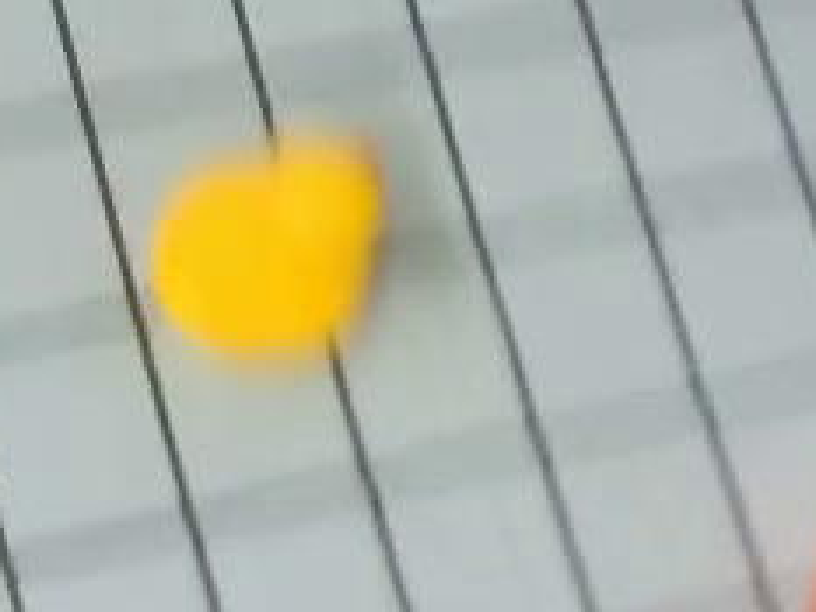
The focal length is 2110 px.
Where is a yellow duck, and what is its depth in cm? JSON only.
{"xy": [264, 243], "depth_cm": 43.3}
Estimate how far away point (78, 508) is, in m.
0.44
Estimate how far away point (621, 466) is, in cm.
46.6
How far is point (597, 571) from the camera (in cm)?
45.9
